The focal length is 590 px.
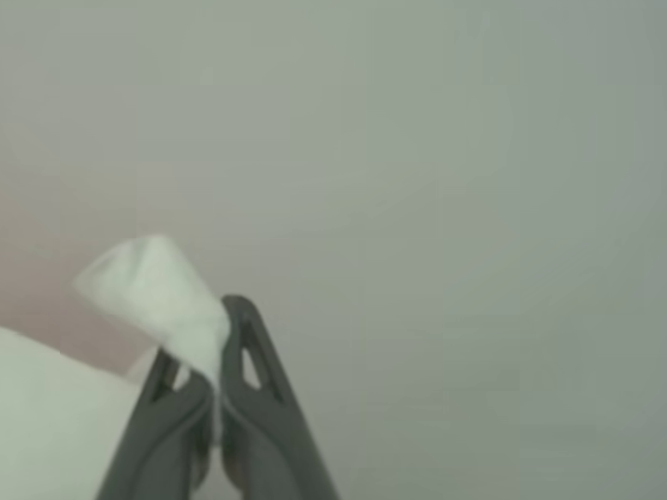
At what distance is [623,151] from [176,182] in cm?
19.5

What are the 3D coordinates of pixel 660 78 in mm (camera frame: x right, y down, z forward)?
(128, -68, 263)

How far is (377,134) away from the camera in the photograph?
26.7 centimetres

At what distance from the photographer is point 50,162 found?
0.862ft

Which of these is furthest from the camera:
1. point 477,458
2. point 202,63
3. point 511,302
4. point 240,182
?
point 477,458

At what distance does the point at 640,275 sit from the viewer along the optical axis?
309 millimetres

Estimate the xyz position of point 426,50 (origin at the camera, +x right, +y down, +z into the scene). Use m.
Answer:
(0.036, -0.080, 0.252)

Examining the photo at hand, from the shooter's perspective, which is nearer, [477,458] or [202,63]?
[202,63]

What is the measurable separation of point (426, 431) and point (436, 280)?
108 mm

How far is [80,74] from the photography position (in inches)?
9.63

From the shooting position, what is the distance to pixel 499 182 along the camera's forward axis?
28.2cm

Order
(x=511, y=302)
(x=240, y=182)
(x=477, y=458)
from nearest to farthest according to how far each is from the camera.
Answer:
(x=240, y=182) → (x=511, y=302) → (x=477, y=458)

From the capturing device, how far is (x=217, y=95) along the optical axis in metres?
0.254

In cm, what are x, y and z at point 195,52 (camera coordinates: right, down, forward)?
(-5.8, -8.4, 24.4)

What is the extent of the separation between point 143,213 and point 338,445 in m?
0.191

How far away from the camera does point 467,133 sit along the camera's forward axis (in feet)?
0.884

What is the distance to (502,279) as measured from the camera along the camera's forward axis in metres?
0.307

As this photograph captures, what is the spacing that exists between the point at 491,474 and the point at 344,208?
208 mm

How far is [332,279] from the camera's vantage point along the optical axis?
11.92 inches

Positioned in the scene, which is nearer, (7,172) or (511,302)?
(7,172)

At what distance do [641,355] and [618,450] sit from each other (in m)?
0.073

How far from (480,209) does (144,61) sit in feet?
0.542
